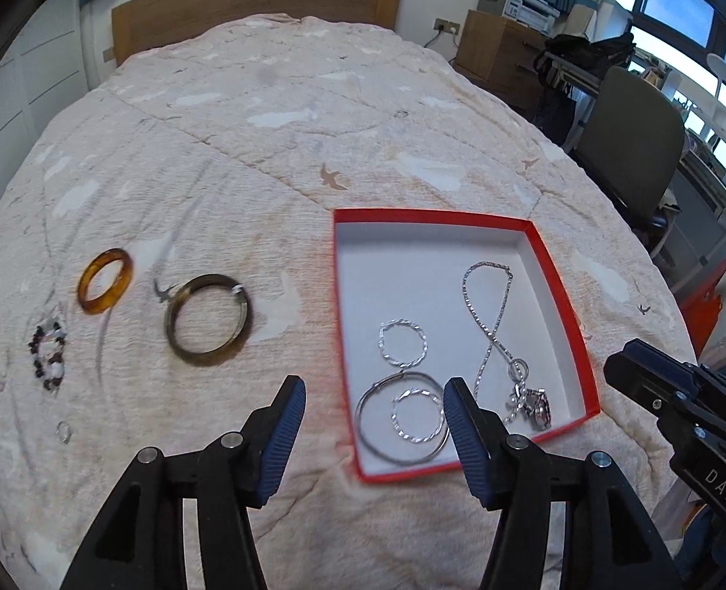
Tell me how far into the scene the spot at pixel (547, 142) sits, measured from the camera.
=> The camera is 49.4 cm from the spot at pixel (547, 142).
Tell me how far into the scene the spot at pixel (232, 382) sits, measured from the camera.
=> The camera is 19.1 cm from the spot at pixel (232, 382).
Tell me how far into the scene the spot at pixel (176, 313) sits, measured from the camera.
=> The camera is 21.2 cm from the spot at pixel (176, 313).
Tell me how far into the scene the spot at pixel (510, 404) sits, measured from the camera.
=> The camera is 21.1 cm from the spot at pixel (510, 404).
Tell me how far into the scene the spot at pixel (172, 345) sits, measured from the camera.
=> The camera is 19.6 cm from the spot at pixel (172, 345).
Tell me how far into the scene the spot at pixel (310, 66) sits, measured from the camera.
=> The camera is 63.7 cm from the spot at pixel (310, 66).
